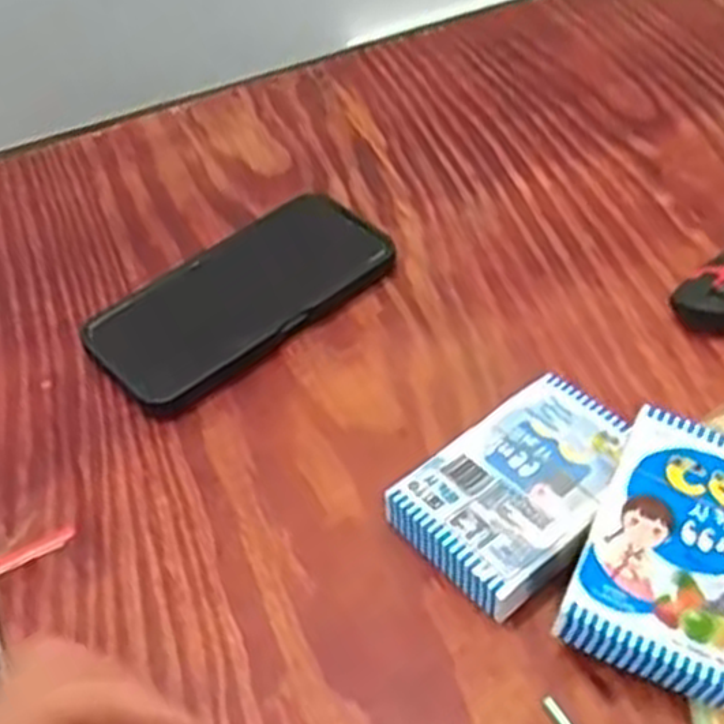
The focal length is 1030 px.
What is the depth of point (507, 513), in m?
0.44
